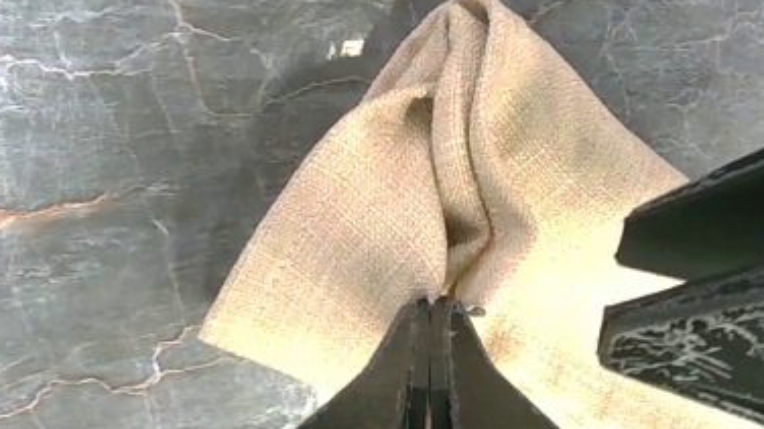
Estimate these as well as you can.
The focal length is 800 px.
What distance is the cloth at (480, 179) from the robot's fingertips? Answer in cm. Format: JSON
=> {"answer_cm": 2.8}
